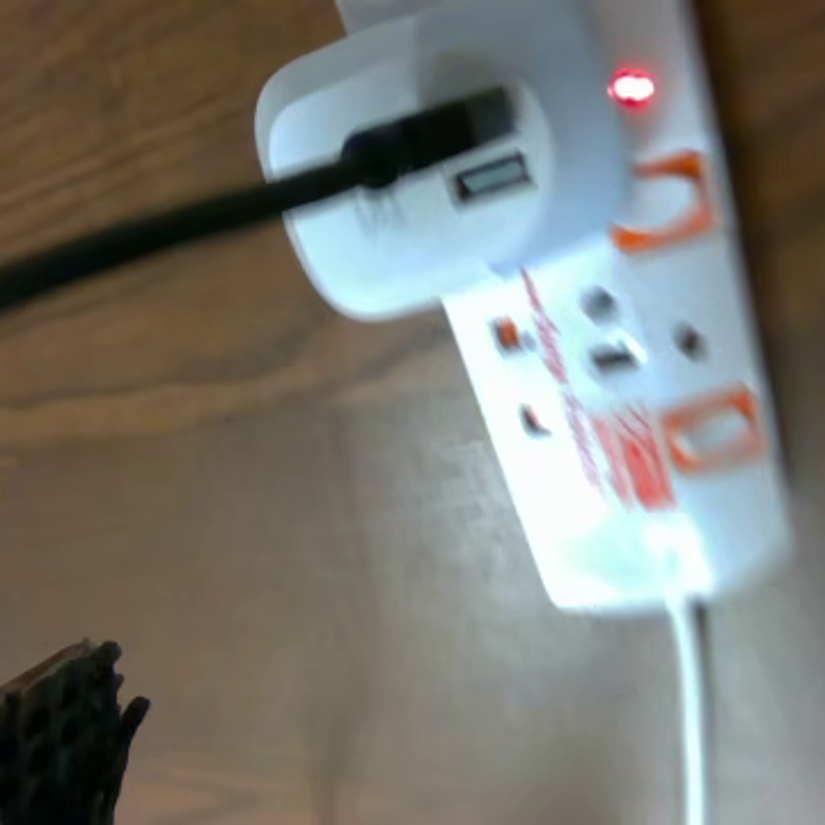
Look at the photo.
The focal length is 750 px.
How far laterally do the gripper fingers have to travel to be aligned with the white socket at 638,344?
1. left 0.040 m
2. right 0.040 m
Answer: 2
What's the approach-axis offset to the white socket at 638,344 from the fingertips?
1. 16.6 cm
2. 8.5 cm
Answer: 2
